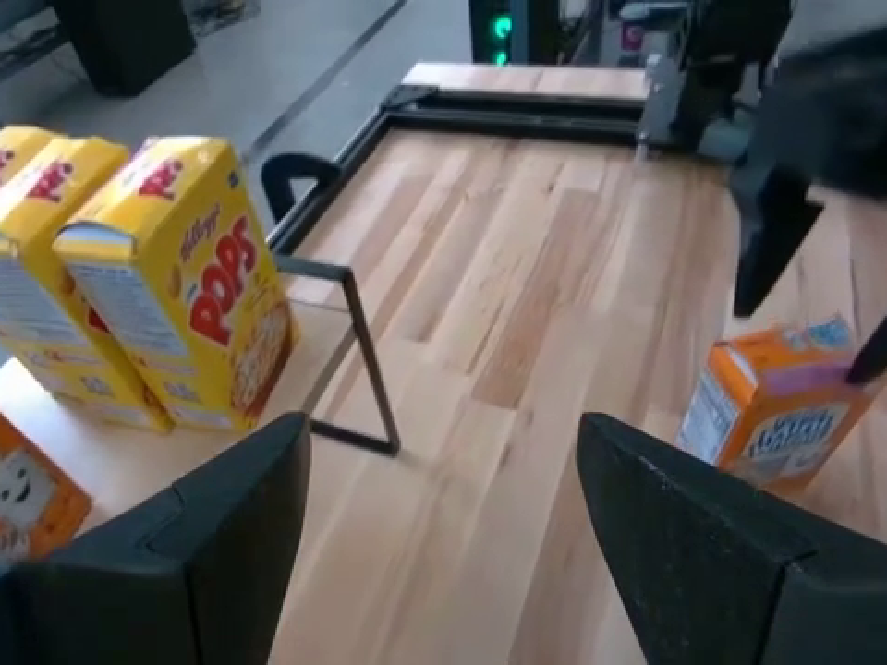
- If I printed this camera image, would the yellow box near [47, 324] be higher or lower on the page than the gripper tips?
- higher
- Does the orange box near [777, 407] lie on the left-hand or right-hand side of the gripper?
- right
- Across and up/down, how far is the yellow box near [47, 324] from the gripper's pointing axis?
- 6.3 inches left, 1.0 inches down
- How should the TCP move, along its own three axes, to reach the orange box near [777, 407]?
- 7.1 inches right, 3.2 inches down, 6.9 inches forward
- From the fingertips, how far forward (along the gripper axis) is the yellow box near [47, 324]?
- 5.6 inches
